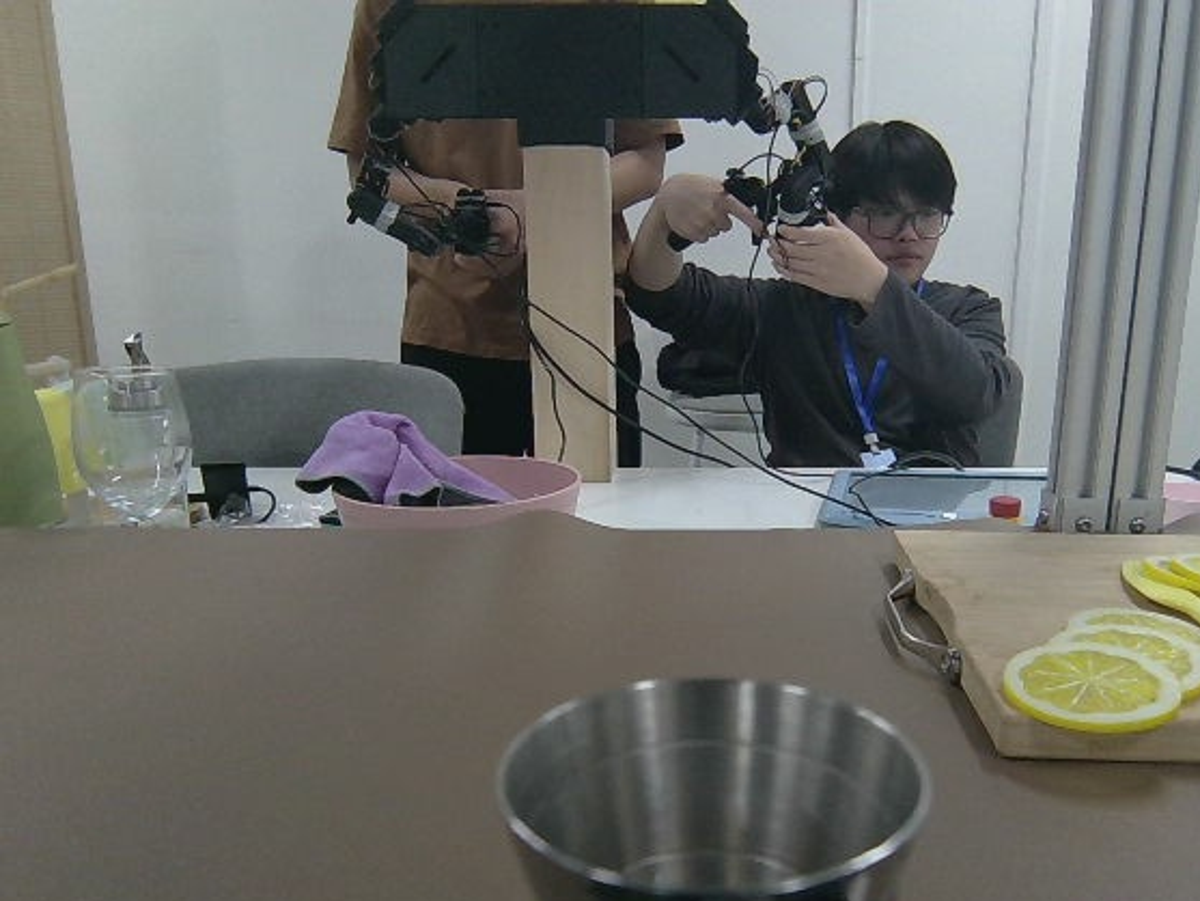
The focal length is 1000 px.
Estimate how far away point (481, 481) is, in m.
0.861
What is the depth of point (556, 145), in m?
1.145
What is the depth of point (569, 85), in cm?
112.5
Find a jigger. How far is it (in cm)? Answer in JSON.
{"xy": [712, 828], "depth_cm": 13.2}
